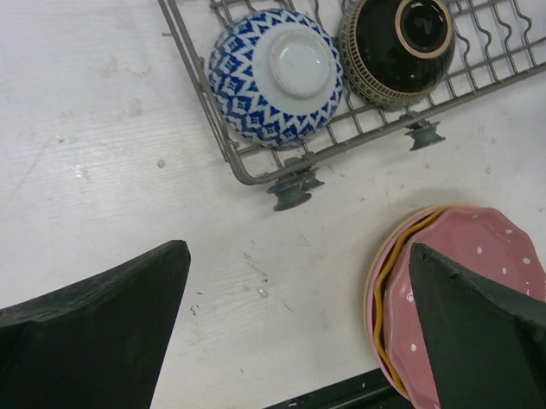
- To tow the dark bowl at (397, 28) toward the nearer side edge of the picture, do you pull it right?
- yes
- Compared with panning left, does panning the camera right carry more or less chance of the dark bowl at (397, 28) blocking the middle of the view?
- more
